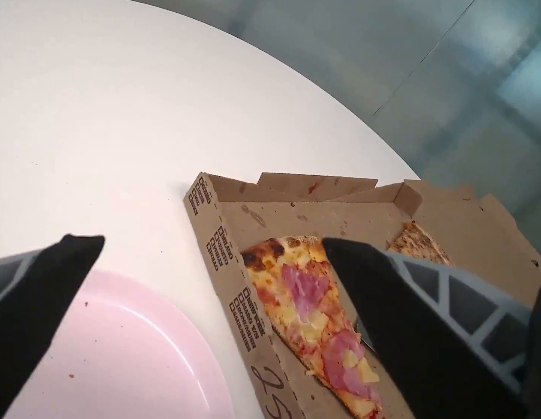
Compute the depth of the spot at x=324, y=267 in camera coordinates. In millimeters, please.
Roughly 402 millimeters.
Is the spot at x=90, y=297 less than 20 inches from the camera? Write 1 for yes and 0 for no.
1
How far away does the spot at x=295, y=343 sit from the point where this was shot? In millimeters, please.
About 327 millimeters.
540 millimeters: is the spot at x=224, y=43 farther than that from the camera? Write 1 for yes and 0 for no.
1
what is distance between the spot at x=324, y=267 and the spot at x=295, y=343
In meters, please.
roughly 0.098 meters
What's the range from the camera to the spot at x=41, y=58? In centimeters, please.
About 36.1 centimeters from the camera.
